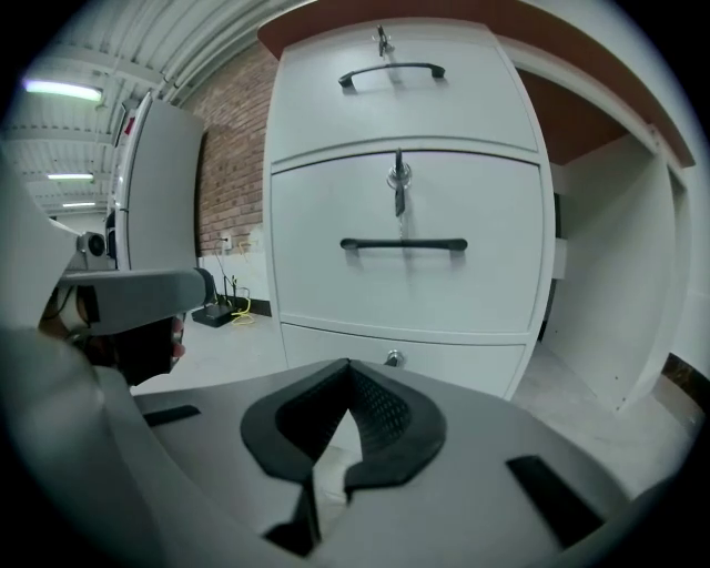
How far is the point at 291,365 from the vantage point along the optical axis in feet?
0.722

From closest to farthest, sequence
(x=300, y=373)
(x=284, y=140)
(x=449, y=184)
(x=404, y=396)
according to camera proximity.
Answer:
(x=404, y=396), (x=300, y=373), (x=449, y=184), (x=284, y=140)

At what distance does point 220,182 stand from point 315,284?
1.309 m

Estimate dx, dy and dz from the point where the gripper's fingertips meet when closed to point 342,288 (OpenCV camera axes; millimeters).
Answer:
(-3, -43, 70)

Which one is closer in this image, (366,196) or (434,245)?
(434,245)

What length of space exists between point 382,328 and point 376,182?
14.7 centimetres

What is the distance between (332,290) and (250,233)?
3.078 ft

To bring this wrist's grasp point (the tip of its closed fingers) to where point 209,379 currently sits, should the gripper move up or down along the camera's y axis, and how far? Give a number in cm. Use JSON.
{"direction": "down", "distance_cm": 25.7}

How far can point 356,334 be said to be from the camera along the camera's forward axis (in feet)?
0.591

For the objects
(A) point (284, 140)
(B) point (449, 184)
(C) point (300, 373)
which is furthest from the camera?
(A) point (284, 140)

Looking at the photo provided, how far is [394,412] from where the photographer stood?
0.062 metres

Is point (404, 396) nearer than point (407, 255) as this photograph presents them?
Yes

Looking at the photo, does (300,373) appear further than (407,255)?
No

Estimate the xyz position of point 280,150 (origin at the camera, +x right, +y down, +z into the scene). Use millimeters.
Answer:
(-86, -154, 161)

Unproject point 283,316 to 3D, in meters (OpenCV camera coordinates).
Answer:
(-0.089, 0.049, 0.206)

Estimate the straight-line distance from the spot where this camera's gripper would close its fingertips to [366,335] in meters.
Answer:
0.075

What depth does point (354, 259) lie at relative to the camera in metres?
0.167

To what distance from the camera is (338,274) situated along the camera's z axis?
175 millimetres

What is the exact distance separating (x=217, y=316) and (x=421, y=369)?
36.33 inches

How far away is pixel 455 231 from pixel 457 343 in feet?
0.371

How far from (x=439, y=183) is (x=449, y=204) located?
2.1 cm

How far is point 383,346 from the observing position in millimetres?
175

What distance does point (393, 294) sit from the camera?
16.3 centimetres

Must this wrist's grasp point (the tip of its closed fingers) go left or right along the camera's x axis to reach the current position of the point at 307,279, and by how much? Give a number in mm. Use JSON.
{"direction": "left", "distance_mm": 43}

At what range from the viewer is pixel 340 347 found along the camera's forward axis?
19.0 cm

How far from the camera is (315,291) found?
186 millimetres

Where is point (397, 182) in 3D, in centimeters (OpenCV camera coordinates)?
(4.2, -9.0, 13.9)
